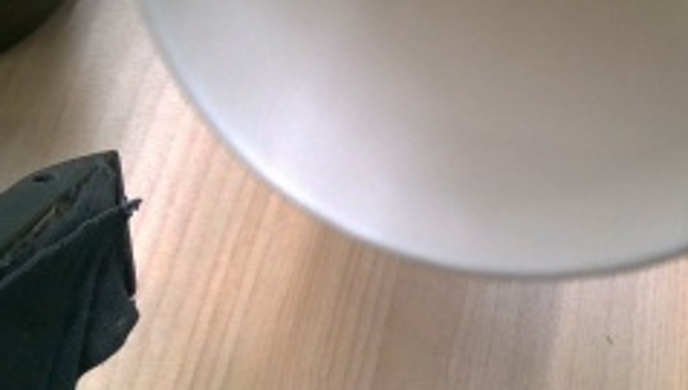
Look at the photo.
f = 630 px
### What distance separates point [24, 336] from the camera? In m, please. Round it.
0.07 meters from the camera.

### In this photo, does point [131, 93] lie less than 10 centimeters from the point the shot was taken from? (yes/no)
No

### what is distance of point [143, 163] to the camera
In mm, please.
Maybe 190 millimeters.

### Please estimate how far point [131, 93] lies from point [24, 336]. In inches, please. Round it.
Around 5 inches.

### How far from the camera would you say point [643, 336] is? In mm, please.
Maybe 203 millimeters.

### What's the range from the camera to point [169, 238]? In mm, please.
Looks like 185 millimeters.

